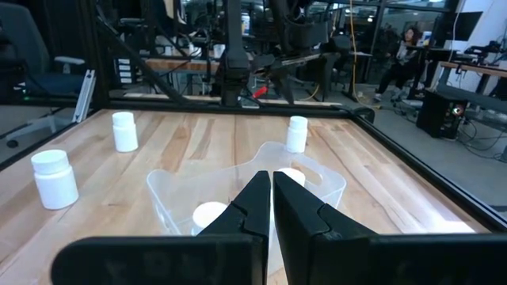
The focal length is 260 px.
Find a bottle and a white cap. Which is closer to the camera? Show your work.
Bottle: pixel (123, 126), depth ~ 48.4 cm
White cap: pixel (50, 161), depth ~ 31.9 cm
Depths: 31.9 < 48.4
Closer: white cap
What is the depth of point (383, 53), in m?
4.188
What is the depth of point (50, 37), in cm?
240.3
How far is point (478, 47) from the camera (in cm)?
337.8
